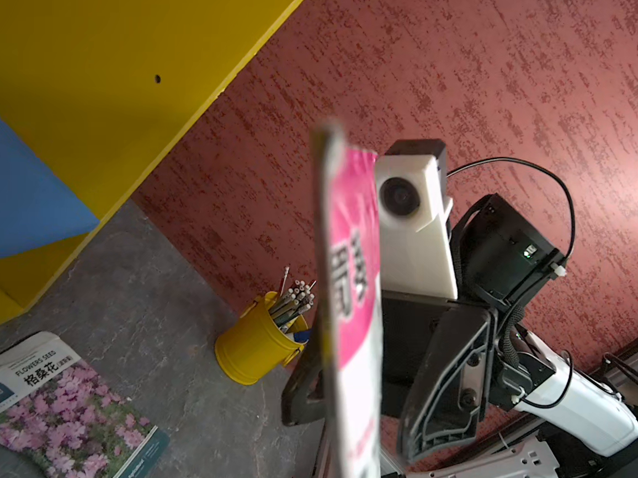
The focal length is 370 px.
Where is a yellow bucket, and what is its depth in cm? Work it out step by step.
Location: (255, 345)
Edges: (240, 316), (271, 368)
Span in pixels = √((271 - 240)² + (368 - 316)²) = 61 px
Real span ≈ 8.8 cm
Depth = focal length · real span / span in pixels = 370 · 8.8 / 61 = 53.4 cm
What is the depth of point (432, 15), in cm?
57.5
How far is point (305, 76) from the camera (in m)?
0.61
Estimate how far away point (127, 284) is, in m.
0.52
